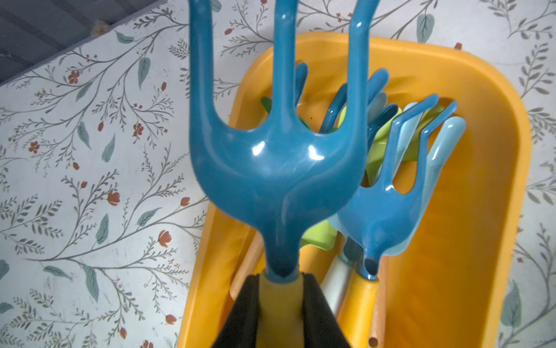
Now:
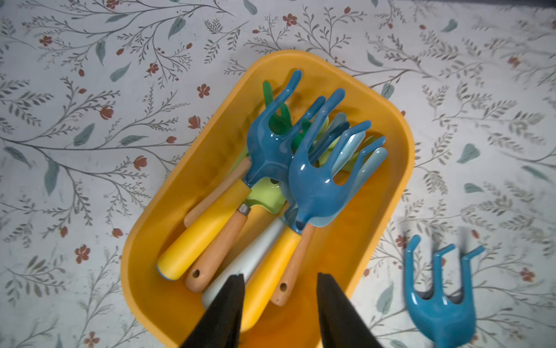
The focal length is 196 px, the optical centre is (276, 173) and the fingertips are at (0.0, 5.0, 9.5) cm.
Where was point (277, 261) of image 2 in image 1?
[357, 322]
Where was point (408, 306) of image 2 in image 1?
[549, 308]
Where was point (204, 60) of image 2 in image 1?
[184, 95]
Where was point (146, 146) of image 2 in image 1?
[163, 218]
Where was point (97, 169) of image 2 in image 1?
[128, 260]
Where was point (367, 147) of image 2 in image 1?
[431, 123]
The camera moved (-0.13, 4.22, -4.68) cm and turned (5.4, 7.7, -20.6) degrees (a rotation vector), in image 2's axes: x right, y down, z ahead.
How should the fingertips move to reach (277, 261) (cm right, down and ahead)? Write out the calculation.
Match in image 1: (357, 322)
Lens distortion: small
Without the rotation = (357, 322) rotated by (-5.4, -7.7, 20.6) degrees = (271, 364)
Shift in y = 364 - 261 = 103 px
Pixels from centre = 364 - 173 = 191 px
Depth = (focal length · move down - pixels from centre · move ahead) / shift = (196 · 4.22 - 191 · (-4.68)) / 103 = (827.12 - (-893.88)) / 103 = 1721 / 103 = 16.7 cm
Right of the camera ≈ 0.1 cm
Down from the camera ≈ 7.0 cm
Offset = (right, down, depth) - fingertips = (0.1, 7.0, 16.7) - (0.0, 5.0, 9.5) = (0.1, 2.0, 7.2) cm
Is that point where the fingertips would close? no
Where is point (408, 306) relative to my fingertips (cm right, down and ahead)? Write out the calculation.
Match in image 1: (549, 308)
Lens distortion: small
Without the rotation = (549, 308) rotated by (-5.4, -7.7, 20.6) degrees = (443, 395)
Shift in y = 395 - 306 = 89 px
Pixels from centre = 395 - 173 = 222 px
Depth = (focal length · move down - pixels from centre · move ahead) / shift = (196 · 4.22 - 222 · (-4.68)) / 89 = (827.12 - (-1038.96)) / 89 = 1866.08 / 89 = 21.0 cm
Right of the camera ≈ 14.2 cm
Down from the camera ≈ 13.4 cm
Offset = (right, down, depth) - fingertips = (14.2, 13.4, 21.0) - (0.0, 5.0, 9.5) = (14.2, 8.4, 11.5) cm
Is that point where the fingertips would close? no
